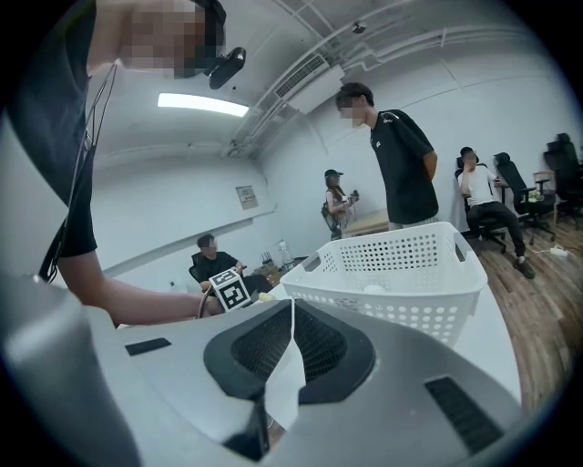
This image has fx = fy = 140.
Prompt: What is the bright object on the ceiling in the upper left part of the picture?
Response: It is a long ceiling light that is switched on.

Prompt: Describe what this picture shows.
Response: A fisheye view from a gripper shows a white plastic basket on a table in a white-walled room, with a person leaning in at the left and several other people standing or sitting around.

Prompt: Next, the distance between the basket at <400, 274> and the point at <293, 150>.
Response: 3.09 m

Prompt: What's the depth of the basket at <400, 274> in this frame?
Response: 0.33 m

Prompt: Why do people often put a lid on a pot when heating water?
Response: A lid keeps the heat in, so the water boils faster.

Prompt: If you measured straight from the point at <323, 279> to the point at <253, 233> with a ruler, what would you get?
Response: 2.95 m

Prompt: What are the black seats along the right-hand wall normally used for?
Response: Sitting on

